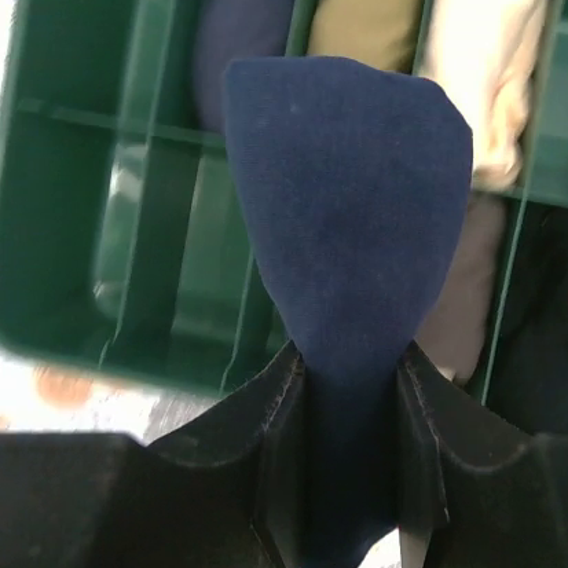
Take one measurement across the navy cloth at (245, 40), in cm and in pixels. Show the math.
Real size ≈ 4.5 cm
Edge pixels: (196, 31), (286, 48)
Size in pixels = √((286 − 196)² + (48 − 31)²) = 92 px
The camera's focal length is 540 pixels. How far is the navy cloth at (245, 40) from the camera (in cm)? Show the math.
Depth = focal length × real size ÷ size in pixels = 540 × 4.5 ÷ 92 = 26.4 cm
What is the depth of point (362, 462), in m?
0.120
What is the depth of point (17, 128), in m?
0.247
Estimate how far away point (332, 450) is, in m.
0.118
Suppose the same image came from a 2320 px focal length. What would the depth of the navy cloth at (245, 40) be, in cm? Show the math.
Depth = focal length × real size ÷ size in pixels = 2320 × 4.5 ÷ 92 = 113.5 cm
